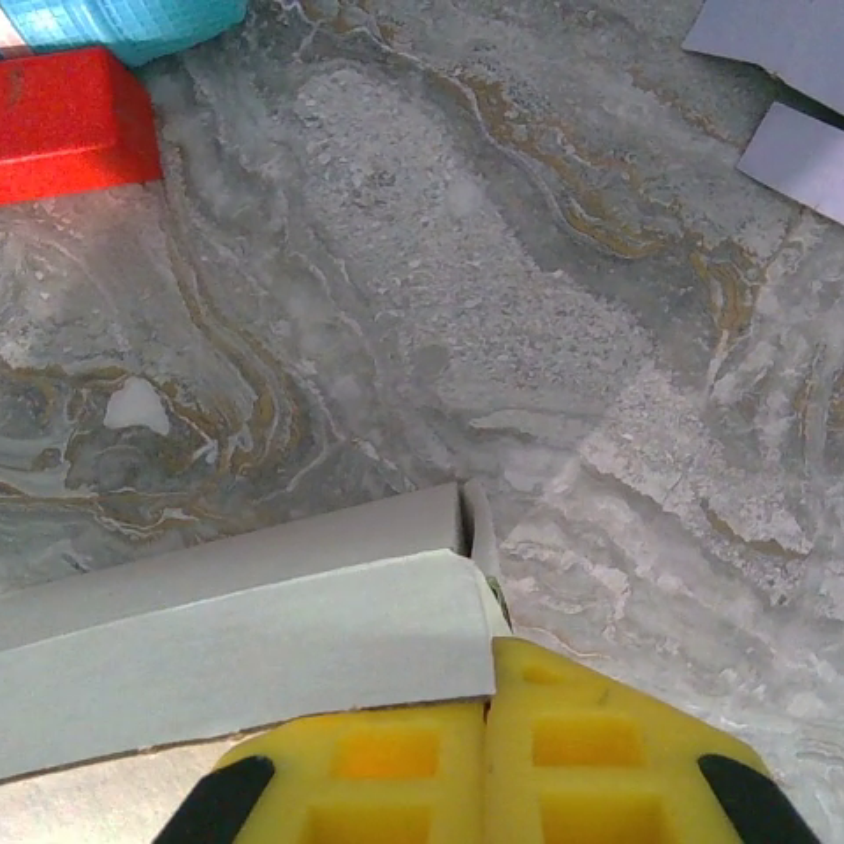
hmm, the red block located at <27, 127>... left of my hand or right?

left

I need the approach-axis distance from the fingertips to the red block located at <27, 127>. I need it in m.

0.142

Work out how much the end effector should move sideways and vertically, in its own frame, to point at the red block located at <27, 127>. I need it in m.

0.129 to the left / 0.065 up

